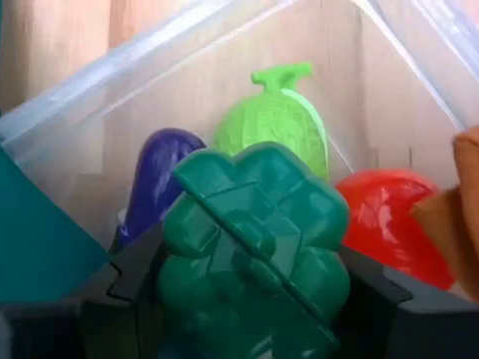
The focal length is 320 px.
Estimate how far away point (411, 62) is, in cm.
17.0
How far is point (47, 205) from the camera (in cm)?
9.5
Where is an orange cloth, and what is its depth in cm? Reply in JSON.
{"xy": [467, 218], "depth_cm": 8.5}
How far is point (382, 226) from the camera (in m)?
0.116
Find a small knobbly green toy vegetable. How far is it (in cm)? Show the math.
Position in the image: (253, 285)
Edges: (170, 250), (335, 250)
Apparent span = 335 - 170 = 165 px
Physical span ≈ 3.6 cm
Distance = focal length × physical span / apparent span = 320 × 3.6 / 165 = 7.0 cm
